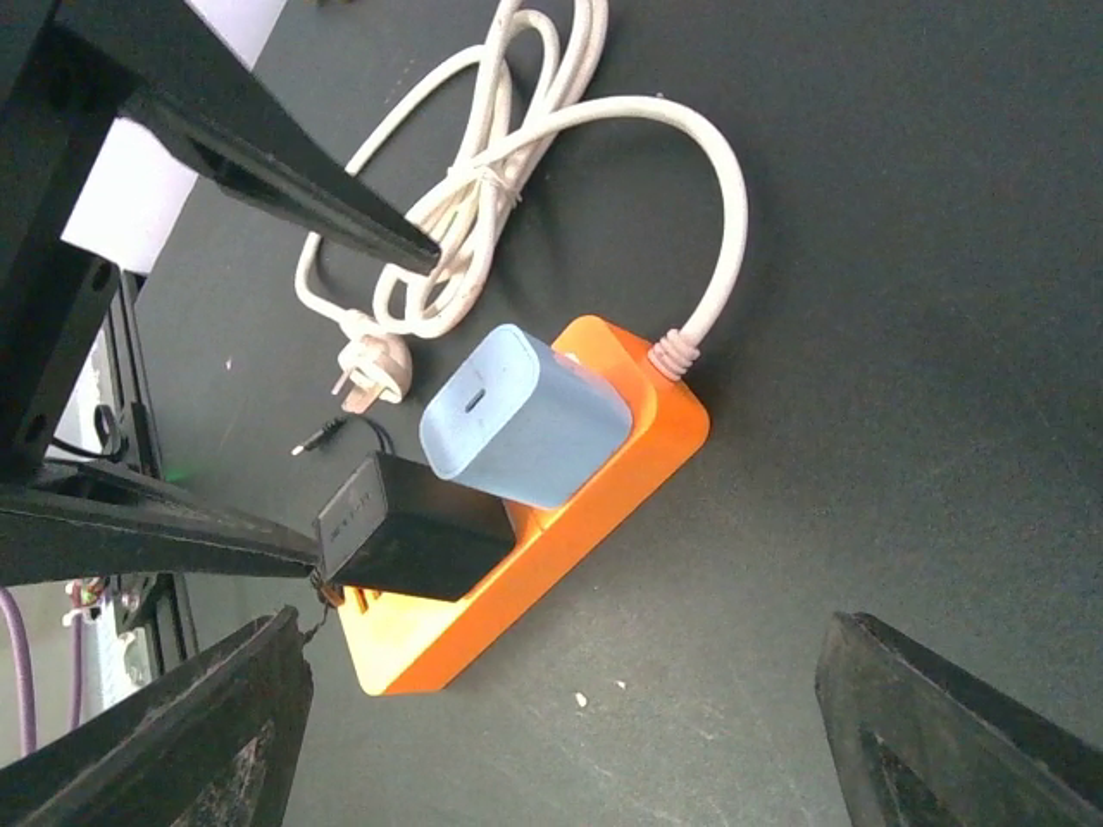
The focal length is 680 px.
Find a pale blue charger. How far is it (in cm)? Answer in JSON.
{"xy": [523, 422], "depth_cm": 16.8}
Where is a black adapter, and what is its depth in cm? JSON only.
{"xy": [400, 529], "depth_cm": 18.4}
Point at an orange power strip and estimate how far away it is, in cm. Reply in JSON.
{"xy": [411, 645], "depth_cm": 23.5}
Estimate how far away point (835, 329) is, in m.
0.192
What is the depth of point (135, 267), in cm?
71.1
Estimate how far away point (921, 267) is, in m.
0.179
